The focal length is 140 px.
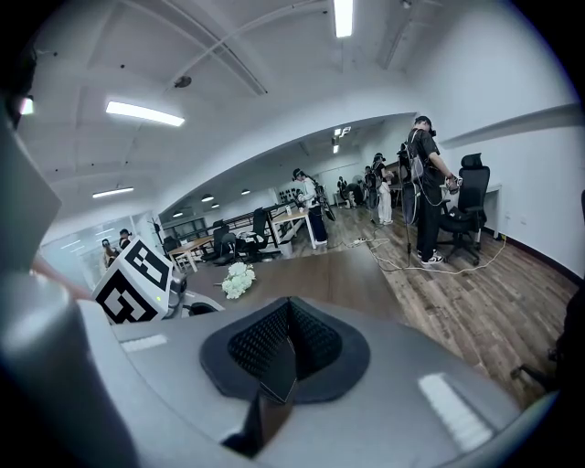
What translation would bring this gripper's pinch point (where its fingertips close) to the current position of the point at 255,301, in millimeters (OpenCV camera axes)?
(-127, 217, 378)

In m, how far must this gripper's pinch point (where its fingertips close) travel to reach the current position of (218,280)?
0.785

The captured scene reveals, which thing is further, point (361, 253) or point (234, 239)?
point (234, 239)

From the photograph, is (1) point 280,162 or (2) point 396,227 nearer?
(2) point 396,227

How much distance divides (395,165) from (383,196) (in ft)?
5.451

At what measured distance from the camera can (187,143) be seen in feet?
8.853

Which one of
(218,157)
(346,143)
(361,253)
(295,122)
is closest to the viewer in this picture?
(361,253)

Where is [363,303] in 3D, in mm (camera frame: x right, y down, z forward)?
(201, 202, 333)

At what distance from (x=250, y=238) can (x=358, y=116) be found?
297.0 cm

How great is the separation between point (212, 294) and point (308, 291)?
47.5 cm

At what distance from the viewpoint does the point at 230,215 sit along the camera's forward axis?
5.080 m

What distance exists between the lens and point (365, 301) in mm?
337

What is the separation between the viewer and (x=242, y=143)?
8.187ft

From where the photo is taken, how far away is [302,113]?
81.56 inches

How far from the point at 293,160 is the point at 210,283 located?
5224 millimetres

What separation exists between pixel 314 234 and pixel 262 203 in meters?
2.694

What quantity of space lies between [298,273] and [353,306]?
11.76 inches

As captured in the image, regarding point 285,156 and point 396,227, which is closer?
point 396,227

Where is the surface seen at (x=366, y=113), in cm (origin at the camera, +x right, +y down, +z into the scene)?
(132.2, -202.5, 179.8)

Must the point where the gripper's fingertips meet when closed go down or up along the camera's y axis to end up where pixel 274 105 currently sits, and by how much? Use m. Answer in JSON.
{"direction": "up", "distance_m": 2.446}

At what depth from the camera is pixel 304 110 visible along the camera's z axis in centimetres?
203.7

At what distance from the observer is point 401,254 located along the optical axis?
1.603m

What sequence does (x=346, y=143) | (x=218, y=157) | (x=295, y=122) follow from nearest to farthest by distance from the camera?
(x=295, y=122)
(x=218, y=157)
(x=346, y=143)

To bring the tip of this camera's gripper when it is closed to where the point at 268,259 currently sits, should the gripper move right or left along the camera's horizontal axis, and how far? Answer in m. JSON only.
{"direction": "left", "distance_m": 0.457}

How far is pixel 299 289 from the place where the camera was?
488 mm

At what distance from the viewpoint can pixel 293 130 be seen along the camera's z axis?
2.205m

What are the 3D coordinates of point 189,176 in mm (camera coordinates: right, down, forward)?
(-2687, -1424, 3071)
